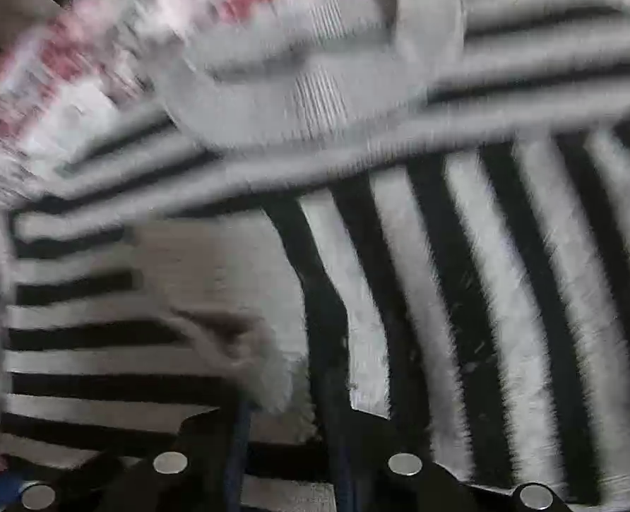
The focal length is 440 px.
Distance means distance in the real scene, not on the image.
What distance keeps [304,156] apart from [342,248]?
51 mm

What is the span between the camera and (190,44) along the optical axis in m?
0.228

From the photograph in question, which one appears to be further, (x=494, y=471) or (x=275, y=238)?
(x=275, y=238)

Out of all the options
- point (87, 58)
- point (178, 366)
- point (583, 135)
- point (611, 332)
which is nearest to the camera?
point (611, 332)

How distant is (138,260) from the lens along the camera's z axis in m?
0.215

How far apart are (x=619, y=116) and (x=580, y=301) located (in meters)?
0.080

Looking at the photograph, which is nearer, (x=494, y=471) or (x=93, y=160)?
(x=494, y=471)

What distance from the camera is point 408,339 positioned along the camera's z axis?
0.487 feet

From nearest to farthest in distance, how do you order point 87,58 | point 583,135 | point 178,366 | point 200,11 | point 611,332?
1. point 611,332
2. point 583,135
3. point 178,366
4. point 200,11
5. point 87,58

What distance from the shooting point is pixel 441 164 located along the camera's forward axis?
0.164 m

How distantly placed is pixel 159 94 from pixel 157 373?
6.24 inches

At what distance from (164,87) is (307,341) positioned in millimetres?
169

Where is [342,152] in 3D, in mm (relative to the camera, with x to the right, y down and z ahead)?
(13, -45, 187)

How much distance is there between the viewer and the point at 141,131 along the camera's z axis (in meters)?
0.239

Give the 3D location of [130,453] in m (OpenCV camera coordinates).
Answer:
(-0.088, 0.095, 0.181)

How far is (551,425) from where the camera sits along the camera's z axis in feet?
0.395

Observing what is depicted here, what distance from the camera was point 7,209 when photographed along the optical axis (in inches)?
11.44

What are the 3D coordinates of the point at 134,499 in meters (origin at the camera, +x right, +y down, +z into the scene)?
(-0.032, 0.044, 0.064)

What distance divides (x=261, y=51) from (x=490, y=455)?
0.210 metres

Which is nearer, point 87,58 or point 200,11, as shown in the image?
point 200,11

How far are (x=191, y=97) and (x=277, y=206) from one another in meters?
0.087

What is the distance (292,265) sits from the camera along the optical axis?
0.574 feet

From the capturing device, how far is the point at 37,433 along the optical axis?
0.208m
